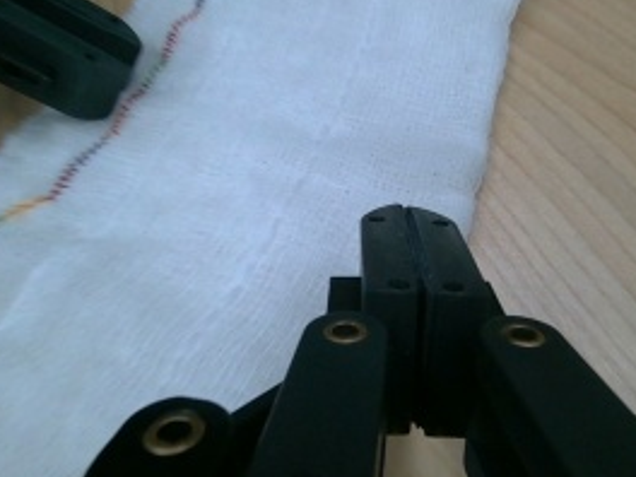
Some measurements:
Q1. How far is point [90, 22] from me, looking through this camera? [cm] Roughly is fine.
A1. I'd estimate 16 cm.

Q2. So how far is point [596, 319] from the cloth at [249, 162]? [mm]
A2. Straight line: 101 mm.

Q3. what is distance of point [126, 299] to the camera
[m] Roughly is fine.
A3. That's 0.11 m.

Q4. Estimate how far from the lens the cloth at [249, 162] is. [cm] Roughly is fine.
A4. I'd estimate 15 cm.

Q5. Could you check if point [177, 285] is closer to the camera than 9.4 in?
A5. Yes

